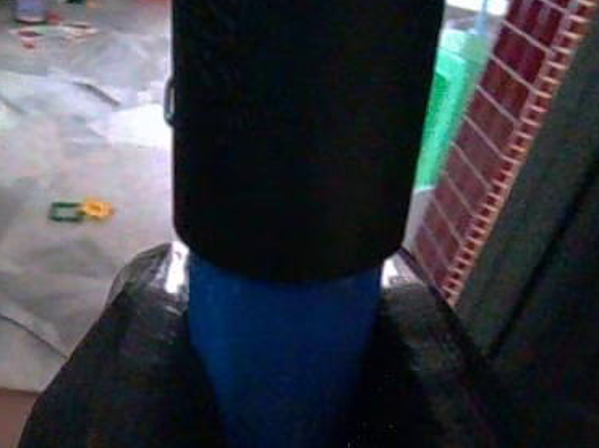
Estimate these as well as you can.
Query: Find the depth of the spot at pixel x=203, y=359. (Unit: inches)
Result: Around 2.5 inches
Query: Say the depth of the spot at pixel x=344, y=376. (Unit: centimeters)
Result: Around 7.0 centimeters
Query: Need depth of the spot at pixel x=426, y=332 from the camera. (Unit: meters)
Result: Around 0.073 meters
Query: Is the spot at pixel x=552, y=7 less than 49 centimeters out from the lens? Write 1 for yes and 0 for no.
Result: 0
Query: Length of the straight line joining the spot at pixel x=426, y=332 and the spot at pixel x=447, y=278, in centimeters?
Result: Around 100.0 centimeters
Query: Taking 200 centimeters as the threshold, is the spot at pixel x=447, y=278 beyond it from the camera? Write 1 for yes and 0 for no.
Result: 0
